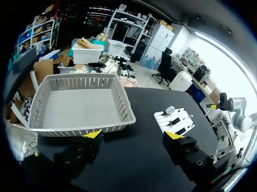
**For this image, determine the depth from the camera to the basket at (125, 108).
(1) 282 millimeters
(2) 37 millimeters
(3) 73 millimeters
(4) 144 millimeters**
(1) 282 millimeters

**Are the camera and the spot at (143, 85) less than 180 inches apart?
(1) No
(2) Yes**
(2) Yes

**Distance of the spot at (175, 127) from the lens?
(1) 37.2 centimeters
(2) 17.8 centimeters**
(1) 37.2 centimeters

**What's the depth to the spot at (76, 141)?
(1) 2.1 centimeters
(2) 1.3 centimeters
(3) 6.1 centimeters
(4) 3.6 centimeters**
(3) 6.1 centimeters

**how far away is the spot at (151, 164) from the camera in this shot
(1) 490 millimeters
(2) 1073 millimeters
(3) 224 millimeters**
(3) 224 millimeters

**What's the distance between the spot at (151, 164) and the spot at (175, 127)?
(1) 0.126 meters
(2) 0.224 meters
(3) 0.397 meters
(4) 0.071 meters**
(2) 0.224 meters

